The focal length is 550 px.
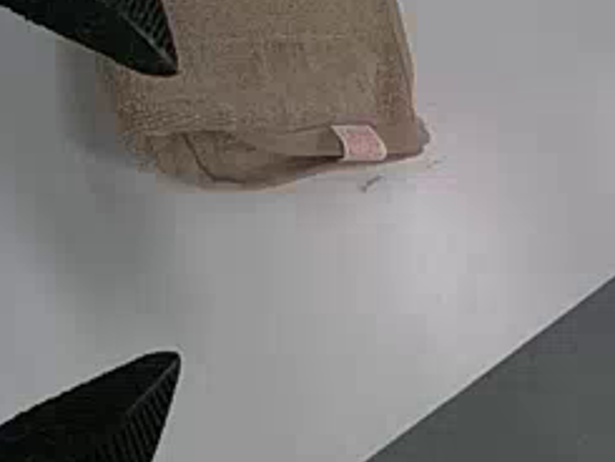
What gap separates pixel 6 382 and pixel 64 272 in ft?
0.147

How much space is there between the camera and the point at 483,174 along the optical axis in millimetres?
343

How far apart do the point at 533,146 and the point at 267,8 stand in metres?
0.206

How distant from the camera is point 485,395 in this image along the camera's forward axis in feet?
4.375

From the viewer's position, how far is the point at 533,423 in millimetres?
1400

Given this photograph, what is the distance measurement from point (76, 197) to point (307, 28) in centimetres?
14.0

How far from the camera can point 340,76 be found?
0.291 meters

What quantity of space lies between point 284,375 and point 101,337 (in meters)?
0.085

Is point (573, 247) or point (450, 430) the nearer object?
point (573, 247)

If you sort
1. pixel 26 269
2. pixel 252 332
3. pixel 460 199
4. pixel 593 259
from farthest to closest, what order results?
pixel 593 259, pixel 460 199, pixel 252 332, pixel 26 269

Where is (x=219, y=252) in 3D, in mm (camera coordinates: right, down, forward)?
(-40, 10, 266)

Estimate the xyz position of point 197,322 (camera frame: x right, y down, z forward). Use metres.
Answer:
(-0.048, 0.041, 0.259)

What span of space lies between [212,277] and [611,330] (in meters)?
1.681

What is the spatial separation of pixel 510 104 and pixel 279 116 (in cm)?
18.2

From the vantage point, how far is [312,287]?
0.935 ft

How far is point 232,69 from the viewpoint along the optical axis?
0.266 m

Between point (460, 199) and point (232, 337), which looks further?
point (460, 199)

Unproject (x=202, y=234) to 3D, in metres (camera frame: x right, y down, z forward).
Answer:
(-0.047, 0.001, 0.264)

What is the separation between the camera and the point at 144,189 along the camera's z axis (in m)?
0.254

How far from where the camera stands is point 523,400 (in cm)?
139.0

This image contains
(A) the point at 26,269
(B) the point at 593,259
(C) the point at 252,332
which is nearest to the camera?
(A) the point at 26,269

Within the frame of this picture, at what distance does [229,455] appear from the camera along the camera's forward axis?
0.851 feet

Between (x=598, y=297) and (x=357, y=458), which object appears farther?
(x=598, y=297)
